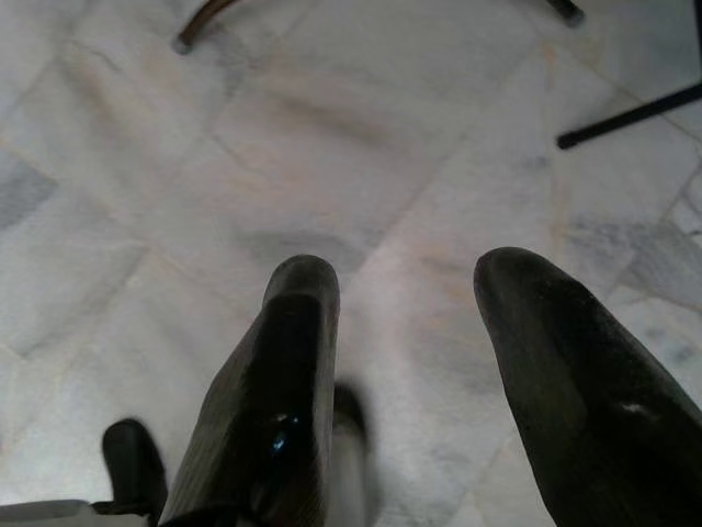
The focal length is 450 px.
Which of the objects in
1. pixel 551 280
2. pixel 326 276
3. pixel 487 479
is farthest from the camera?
pixel 487 479

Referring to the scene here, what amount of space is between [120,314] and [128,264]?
0.076 metres

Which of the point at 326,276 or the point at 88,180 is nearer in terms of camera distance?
the point at 326,276

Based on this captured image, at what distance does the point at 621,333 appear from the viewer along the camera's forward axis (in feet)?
0.217

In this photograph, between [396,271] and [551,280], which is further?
[396,271]

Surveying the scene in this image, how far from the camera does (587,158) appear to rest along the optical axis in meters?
0.680

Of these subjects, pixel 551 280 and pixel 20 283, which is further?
pixel 20 283

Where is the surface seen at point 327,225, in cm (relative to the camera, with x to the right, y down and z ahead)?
(-3.7, -5.0, 66.3)

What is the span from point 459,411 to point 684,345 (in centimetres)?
35.0

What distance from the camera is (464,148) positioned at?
0.678 meters

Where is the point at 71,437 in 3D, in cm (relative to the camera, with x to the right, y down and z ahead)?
(-40.4, 25.7, 63.3)

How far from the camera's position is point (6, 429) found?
636 millimetres

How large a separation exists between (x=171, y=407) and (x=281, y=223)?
0.311m

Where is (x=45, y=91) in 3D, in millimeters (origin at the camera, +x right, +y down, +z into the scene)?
(-492, -269, 703)

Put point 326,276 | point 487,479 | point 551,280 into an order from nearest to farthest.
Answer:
point 551,280
point 326,276
point 487,479

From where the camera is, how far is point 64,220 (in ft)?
2.203

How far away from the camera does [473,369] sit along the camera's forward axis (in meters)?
0.638

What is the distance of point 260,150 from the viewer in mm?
678

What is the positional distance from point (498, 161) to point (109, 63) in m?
0.638

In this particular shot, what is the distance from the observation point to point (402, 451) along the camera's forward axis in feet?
2.053

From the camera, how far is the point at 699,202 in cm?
67.2

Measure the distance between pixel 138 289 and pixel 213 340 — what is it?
0.138 metres
